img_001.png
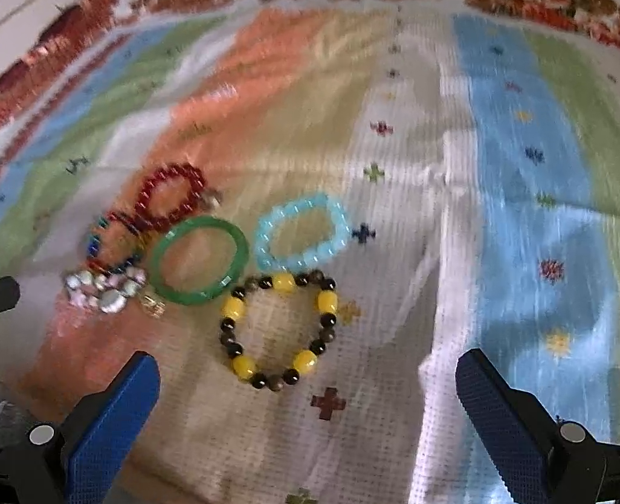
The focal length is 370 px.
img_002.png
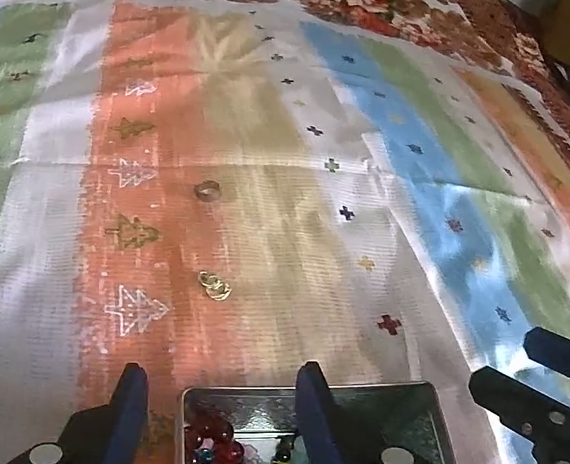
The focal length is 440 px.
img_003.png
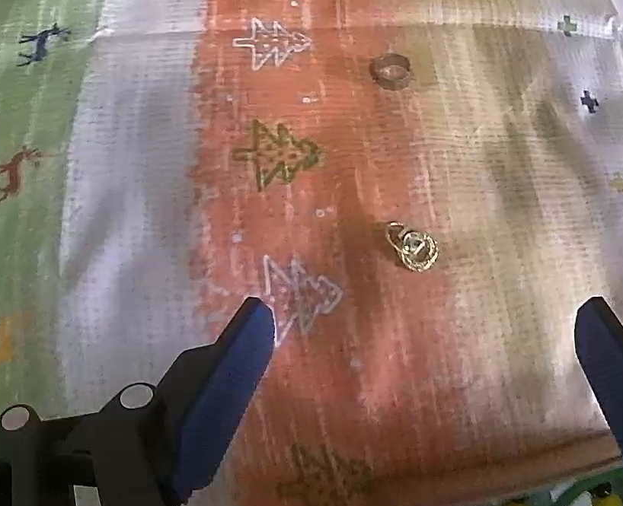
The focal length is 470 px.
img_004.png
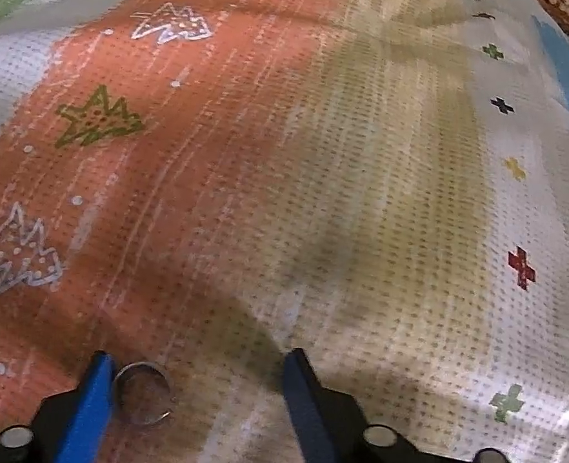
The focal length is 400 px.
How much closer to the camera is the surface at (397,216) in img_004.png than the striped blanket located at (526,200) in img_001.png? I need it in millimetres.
102

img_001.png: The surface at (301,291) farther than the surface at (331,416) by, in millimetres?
49

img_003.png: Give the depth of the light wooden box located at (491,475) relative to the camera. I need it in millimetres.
167

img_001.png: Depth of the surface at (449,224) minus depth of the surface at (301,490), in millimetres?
84

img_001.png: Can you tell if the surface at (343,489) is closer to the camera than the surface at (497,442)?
No

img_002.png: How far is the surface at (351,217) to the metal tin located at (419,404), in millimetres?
204

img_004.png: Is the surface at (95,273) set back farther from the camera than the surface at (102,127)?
No

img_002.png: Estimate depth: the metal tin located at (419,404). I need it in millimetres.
225

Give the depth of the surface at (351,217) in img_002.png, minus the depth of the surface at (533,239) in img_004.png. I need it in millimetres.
235

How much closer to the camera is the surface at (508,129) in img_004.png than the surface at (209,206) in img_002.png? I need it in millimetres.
156

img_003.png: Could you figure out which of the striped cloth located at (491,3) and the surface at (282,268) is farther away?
striped cloth located at (491,3)

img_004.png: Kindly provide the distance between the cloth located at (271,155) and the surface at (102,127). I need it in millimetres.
69

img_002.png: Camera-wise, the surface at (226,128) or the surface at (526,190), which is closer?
surface at (226,128)

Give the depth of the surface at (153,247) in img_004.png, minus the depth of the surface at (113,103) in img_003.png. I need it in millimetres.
-93

